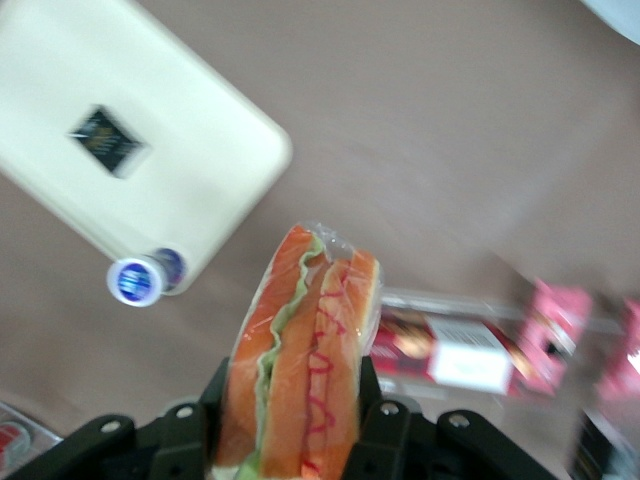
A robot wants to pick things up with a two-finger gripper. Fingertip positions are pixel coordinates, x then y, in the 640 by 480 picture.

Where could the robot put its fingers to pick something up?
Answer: [[132, 247], [163, 305]]

